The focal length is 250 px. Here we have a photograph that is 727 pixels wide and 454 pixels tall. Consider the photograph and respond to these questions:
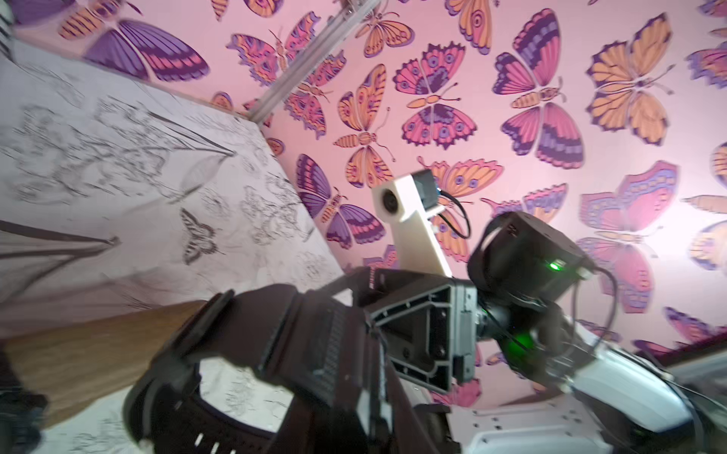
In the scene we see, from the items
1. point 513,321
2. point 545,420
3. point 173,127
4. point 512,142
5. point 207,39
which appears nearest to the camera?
point 513,321

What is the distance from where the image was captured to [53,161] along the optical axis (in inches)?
11.22

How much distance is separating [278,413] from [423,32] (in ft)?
2.517

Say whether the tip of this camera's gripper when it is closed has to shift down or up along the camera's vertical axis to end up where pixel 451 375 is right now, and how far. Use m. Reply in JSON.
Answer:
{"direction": "down", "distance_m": 0.039}

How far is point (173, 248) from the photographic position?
1.136ft

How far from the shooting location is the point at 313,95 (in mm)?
717

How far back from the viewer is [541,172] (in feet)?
1.844

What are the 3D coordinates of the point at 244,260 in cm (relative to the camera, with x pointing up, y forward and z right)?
(-6.1, 43.8, -18.4)

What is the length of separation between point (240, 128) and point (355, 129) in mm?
298

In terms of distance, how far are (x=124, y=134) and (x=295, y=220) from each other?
34.9 cm

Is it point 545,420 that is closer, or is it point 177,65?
point 545,420

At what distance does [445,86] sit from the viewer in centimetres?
60.5

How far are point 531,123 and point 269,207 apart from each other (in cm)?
60.8

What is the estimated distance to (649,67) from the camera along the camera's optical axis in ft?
1.618

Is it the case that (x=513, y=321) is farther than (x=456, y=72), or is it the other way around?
(x=456, y=72)

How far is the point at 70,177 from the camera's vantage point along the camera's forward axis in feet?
0.952

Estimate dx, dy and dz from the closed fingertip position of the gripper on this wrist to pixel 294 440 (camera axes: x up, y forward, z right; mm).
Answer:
(4, -37, -13)

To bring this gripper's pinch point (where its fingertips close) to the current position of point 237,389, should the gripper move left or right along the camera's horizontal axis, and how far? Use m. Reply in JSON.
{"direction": "left", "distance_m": 0.142}

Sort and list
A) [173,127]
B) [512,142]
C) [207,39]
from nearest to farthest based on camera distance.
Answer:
[173,127], [207,39], [512,142]

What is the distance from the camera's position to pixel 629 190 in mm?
521

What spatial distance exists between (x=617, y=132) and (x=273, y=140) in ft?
2.701

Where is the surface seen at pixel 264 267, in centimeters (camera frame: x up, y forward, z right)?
(-7.7, 46.8, -15.9)

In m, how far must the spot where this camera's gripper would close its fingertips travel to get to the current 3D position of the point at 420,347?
0.091

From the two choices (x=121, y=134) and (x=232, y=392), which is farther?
(x=121, y=134)

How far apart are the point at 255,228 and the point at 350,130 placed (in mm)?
361

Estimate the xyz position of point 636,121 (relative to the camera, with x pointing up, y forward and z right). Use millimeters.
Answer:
(189, 507, 567)

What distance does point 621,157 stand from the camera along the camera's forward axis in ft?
1.702
